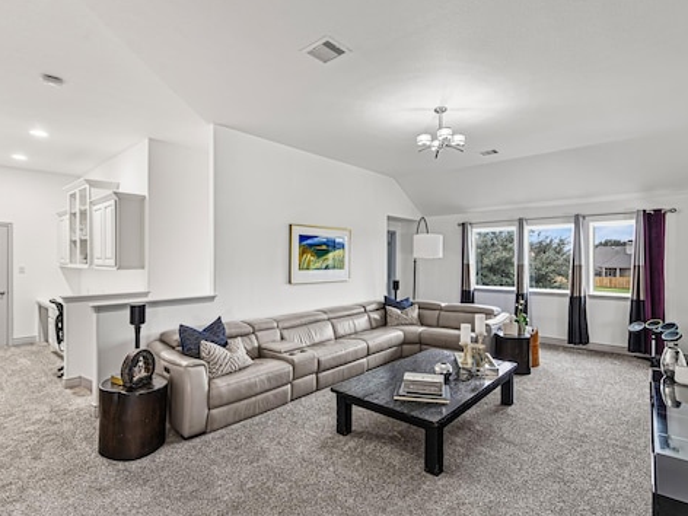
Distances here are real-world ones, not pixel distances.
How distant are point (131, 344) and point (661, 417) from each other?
13.6 feet

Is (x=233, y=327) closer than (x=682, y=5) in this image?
No

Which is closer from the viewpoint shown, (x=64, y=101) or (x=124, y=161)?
(x=64, y=101)

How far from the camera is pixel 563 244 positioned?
636cm

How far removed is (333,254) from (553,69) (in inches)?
142

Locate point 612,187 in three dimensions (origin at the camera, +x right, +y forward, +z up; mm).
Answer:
(4017, 5484, 1054)

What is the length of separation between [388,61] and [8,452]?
3.99 metres

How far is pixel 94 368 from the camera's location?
359cm

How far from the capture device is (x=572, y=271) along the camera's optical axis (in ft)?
19.7

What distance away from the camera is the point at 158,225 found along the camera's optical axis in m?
4.92

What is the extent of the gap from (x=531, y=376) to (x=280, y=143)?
4.25 meters

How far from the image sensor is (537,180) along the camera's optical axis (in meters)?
5.82

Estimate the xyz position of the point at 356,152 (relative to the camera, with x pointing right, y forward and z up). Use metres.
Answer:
(0.19, 5.32, 1.47)

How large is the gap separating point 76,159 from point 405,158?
4869 mm

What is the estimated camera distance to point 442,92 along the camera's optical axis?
3.31m

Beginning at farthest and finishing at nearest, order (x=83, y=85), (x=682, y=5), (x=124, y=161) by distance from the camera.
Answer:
(x=124, y=161)
(x=83, y=85)
(x=682, y=5)

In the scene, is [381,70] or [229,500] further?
[381,70]

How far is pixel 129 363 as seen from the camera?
2.95 m

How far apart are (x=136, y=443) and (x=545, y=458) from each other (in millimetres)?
2913

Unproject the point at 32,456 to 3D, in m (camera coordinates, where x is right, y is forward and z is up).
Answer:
(-2.20, 2.88, -1.41)

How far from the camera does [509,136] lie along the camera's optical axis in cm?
436

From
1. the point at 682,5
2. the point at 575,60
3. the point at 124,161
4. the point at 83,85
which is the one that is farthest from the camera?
the point at 124,161

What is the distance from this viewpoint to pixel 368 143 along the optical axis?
16.1 ft
